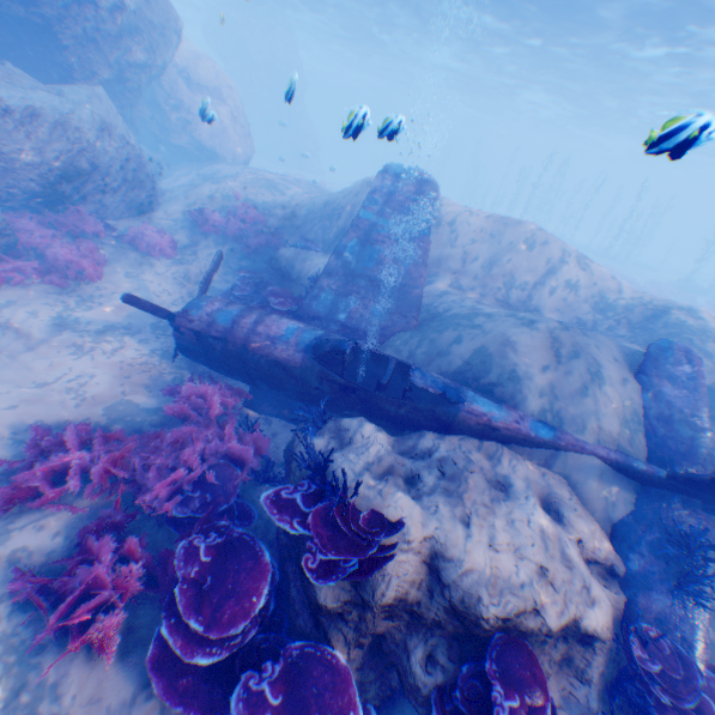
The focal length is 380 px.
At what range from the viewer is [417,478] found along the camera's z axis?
202 inches

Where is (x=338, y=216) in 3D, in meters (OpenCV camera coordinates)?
(-0.65, -4.89, 13.17)

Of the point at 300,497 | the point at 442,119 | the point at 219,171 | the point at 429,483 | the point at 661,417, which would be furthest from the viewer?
the point at 442,119

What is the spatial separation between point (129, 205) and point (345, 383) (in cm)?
1135

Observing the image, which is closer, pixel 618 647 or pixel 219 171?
pixel 618 647

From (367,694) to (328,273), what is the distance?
7.48 m

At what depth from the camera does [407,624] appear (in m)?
4.14

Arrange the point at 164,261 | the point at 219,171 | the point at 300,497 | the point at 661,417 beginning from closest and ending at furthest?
the point at 300,497 < the point at 661,417 < the point at 164,261 < the point at 219,171

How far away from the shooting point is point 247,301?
10.6 metres

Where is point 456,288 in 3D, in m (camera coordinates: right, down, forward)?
(2.72, -1.90, 10.35)

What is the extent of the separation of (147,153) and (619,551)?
23604 mm

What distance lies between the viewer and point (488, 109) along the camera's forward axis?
2075 inches

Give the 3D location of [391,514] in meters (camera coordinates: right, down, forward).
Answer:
(0.38, 1.74, 4.28)

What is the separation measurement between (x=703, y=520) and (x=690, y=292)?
112 ft

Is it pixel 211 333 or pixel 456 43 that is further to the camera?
pixel 456 43

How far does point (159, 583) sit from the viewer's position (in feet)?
15.7

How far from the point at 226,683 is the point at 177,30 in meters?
20.6

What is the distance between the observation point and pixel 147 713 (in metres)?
3.94

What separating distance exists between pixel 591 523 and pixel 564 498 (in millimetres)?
455

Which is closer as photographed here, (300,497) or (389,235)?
(300,497)

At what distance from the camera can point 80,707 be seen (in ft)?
12.5

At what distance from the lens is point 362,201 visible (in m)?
9.98

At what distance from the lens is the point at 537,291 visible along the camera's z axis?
10.2m
